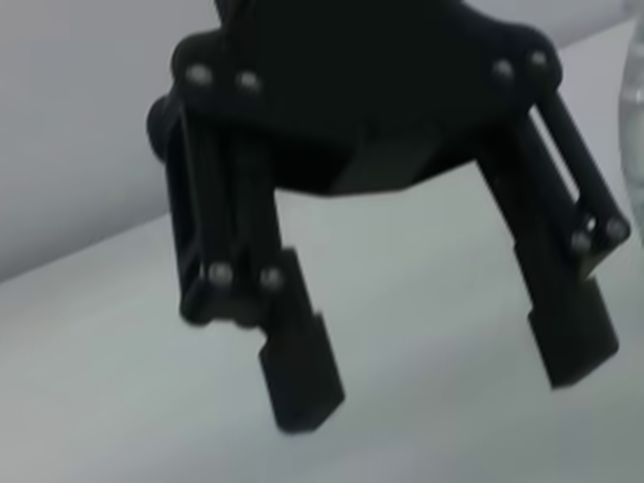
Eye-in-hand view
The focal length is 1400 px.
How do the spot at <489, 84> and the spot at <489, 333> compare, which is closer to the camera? The spot at <489, 84>.
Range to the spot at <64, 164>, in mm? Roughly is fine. 898 millimeters.
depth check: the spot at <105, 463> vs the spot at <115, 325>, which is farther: The spot at <115, 325>.
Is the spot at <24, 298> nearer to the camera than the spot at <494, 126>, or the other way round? The spot at <494, 126>.
